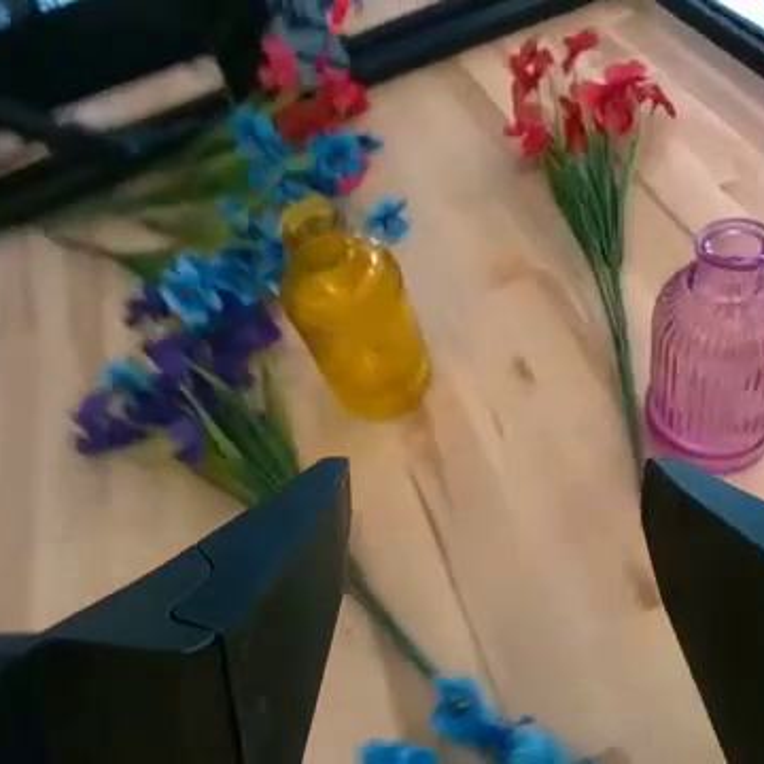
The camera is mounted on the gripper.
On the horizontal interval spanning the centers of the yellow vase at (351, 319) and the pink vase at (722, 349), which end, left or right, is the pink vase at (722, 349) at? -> right
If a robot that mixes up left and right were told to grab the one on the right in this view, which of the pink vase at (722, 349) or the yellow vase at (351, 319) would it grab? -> the yellow vase
